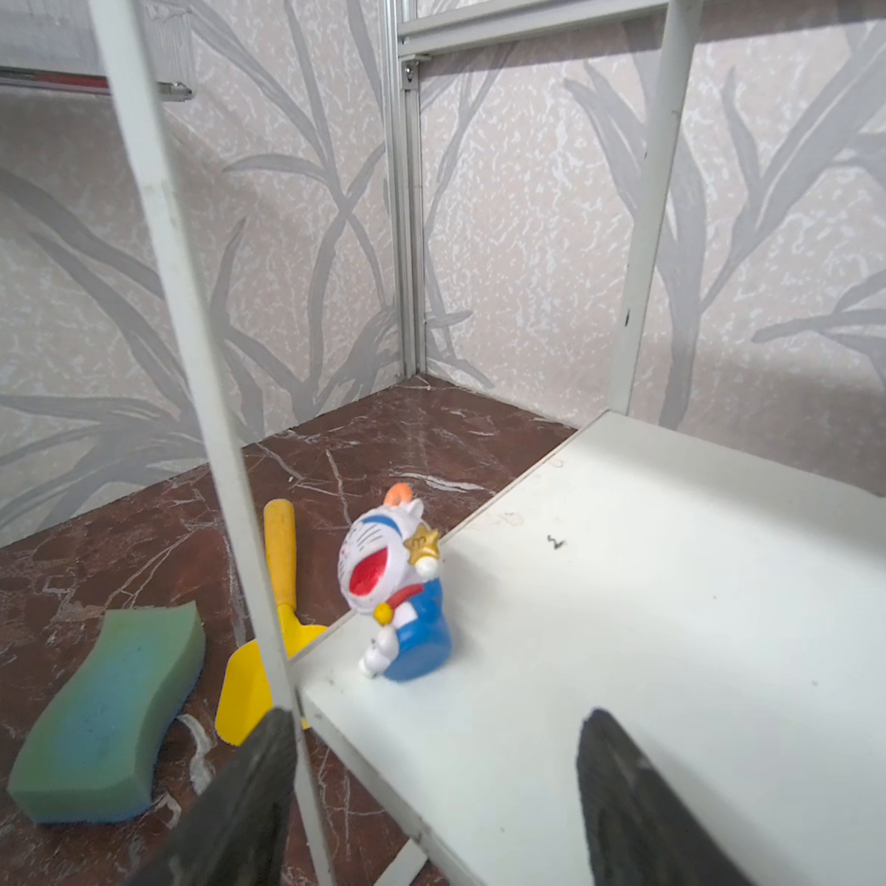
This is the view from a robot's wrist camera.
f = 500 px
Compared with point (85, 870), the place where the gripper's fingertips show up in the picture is higher.
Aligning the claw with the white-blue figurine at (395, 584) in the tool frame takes 0.7 centimeters to the left and 0.1 centimeters up.
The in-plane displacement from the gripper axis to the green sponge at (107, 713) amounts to 17.2 centimeters to the left and 15.5 centimeters down.
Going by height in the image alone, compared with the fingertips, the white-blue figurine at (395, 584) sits higher.
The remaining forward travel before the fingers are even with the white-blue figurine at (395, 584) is 3.7 centimeters.
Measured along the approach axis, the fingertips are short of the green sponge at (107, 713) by 12.1 centimeters.
